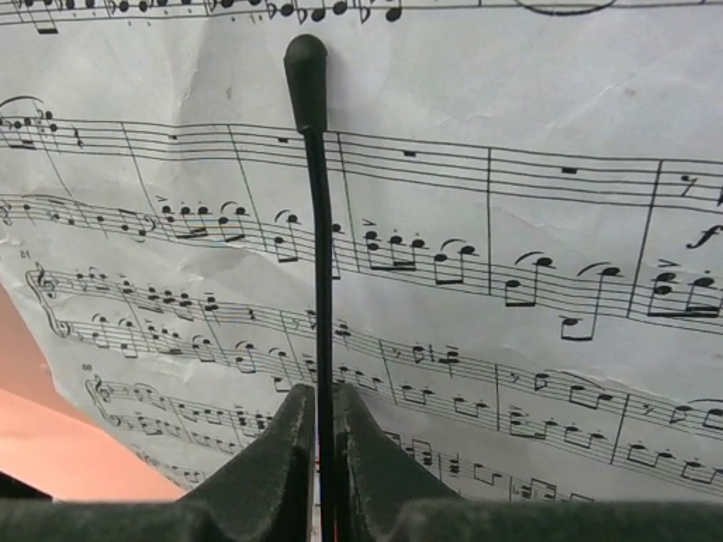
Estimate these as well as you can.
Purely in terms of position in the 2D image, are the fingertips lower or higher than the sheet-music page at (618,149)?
lower
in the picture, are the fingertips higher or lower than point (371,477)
higher
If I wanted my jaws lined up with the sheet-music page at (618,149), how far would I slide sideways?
right by 5 cm
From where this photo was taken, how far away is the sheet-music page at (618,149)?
roughly 9 cm
